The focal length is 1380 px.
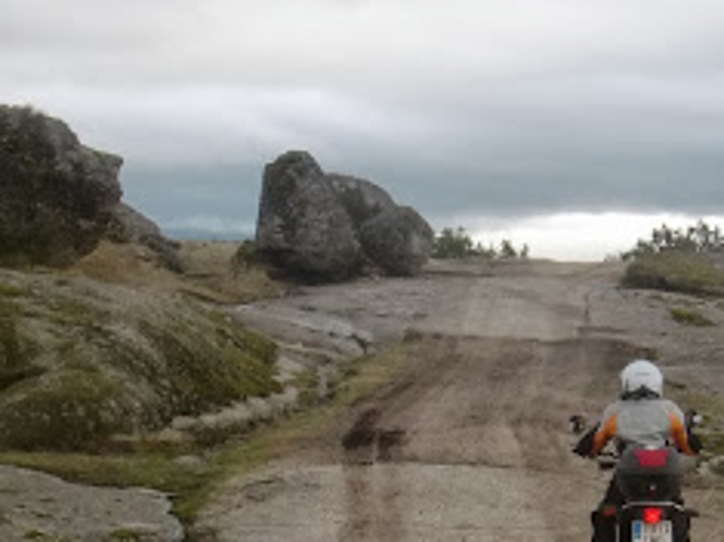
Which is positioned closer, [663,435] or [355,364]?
[663,435]

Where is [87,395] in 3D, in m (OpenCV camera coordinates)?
(-4.93, 2.28, 25.70)

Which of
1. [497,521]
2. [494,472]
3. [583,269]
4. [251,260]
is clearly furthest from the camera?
[583,269]

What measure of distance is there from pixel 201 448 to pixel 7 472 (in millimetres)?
5782

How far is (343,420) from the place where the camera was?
29.7 m

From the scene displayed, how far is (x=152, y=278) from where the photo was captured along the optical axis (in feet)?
163

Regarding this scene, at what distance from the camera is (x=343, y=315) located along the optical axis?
48.6 meters

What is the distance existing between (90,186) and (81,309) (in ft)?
39.3

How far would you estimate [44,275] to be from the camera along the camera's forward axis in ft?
105

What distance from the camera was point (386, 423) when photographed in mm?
29134

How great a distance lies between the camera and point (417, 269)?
63600 mm

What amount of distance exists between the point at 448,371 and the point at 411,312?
41.8 ft

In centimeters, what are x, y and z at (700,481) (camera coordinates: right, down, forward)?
(600, 374, 2388)

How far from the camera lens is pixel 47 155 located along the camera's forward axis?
40.0 m

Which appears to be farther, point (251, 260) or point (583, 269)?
point (583, 269)

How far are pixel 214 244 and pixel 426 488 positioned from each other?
5154cm

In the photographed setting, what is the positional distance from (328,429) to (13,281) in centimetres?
733

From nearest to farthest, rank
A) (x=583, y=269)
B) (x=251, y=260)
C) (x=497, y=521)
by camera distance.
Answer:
(x=497, y=521) < (x=251, y=260) < (x=583, y=269)

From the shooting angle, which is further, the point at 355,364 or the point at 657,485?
the point at 355,364

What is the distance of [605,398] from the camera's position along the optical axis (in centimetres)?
3341

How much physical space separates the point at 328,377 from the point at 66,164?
1049 cm

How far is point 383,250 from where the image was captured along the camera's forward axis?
62.6 meters

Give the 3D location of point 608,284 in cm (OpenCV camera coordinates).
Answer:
(1118, 62, 6184)
